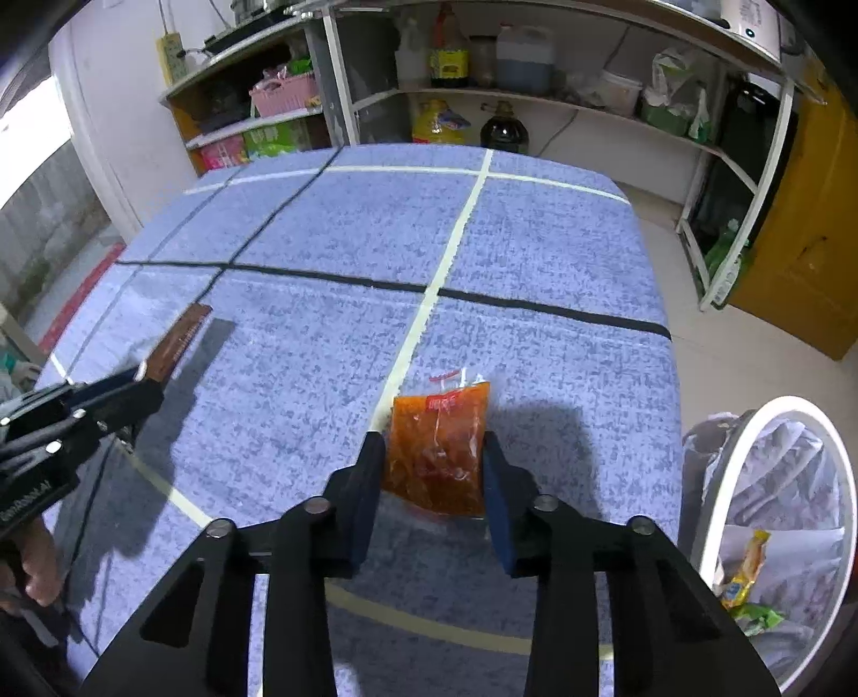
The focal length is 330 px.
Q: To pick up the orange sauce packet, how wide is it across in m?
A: Around 0.032 meters.
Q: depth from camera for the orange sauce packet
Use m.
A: Around 0.110 meters.
